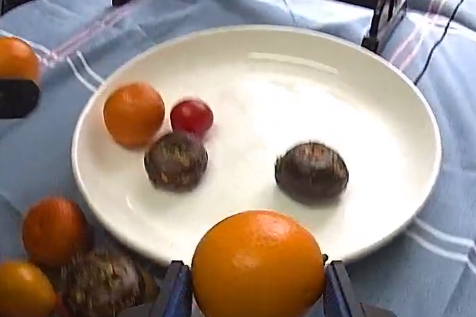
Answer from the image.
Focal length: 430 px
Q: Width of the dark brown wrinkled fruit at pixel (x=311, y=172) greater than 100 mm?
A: no
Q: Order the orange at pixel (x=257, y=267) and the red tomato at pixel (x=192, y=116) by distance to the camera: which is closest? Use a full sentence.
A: Out of the orange at pixel (x=257, y=267) and the red tomato at pixel (x=192, y=116), closest to the camera is the orange.
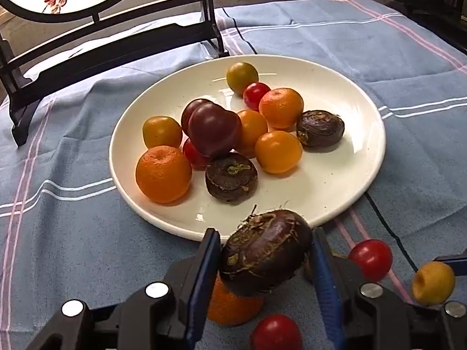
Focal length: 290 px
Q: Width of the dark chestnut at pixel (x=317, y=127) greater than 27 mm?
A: yes
